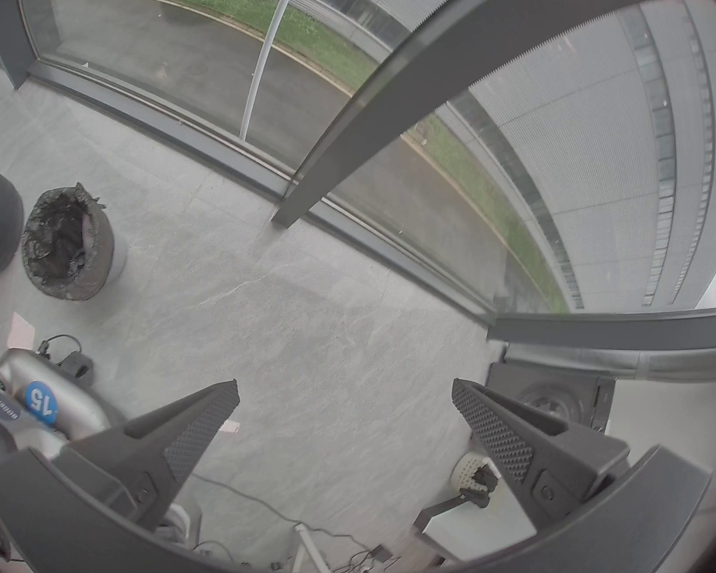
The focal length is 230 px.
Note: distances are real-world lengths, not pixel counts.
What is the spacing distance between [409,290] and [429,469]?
42.55 inches

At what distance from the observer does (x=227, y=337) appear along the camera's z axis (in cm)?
63.6

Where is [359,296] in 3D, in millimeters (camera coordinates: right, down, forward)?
(6, 41, 900)

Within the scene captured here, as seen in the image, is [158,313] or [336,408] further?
[336,408]

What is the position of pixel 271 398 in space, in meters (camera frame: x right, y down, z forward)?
(-0.284, 0.383, 0.699)

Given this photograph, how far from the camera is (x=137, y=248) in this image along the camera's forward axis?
1.605 feet

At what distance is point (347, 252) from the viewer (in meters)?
0.873

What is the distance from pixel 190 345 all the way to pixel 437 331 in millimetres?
1085

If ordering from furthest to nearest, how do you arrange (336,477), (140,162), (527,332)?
(527,332) > (336,477) > (140,162)

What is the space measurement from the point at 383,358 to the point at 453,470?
3.667 ft

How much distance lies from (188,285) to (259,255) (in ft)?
0.790

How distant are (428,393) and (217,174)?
1325mm

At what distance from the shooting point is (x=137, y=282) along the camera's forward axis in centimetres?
49.1

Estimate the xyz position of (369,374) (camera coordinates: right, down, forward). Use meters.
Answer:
(0.049, 0.361, 0.913)

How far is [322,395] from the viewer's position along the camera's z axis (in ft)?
2.617

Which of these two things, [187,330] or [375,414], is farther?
[375,414]

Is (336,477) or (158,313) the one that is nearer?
(158,313)

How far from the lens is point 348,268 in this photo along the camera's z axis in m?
0.874

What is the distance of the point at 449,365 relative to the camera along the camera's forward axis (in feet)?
3.969

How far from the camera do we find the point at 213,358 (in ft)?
2.004

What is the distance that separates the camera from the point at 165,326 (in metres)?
0.536

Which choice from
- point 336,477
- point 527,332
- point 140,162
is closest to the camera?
point 140,162

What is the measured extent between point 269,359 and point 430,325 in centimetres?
78.2
